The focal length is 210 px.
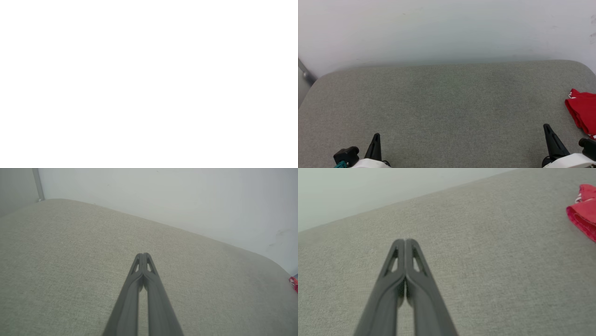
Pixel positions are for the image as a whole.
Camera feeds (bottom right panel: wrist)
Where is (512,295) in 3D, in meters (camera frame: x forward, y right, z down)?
(0.242, 0.068, 0.045)

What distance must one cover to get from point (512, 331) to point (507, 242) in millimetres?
119

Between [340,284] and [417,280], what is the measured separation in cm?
26.9

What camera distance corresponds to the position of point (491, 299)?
0.24m

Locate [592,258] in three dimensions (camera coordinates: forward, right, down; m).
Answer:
(0.259, 0.157, 0.006)

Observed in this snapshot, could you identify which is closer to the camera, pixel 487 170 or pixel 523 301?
pixel 523 301

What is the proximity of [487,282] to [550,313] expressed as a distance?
0.07 m

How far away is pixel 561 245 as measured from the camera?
279 millimetres

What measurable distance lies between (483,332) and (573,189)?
0.917 ft

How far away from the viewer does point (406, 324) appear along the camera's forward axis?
0.23 meters

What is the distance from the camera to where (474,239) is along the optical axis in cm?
31.2

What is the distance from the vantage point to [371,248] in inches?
13.71

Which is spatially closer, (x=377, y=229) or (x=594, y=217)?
(x=594, y=217)

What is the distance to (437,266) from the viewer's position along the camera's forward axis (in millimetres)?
285

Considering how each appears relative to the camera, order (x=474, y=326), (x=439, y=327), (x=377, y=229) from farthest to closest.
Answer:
(x=377, y=229) > (x=474, y=326) > (x=439, y=327)

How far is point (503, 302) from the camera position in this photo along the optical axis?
0.780ft

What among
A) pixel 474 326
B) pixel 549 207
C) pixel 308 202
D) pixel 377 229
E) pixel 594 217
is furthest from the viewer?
pixel 308 202

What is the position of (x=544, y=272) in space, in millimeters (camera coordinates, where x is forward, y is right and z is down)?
(255, 105, 22)

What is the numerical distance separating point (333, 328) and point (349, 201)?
0.51 metres

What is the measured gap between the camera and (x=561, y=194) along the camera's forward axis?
355 mm

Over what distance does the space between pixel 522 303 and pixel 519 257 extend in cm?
6.2

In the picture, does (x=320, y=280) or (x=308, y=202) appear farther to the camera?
(x=308, y=202)

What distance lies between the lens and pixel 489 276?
26.1cm
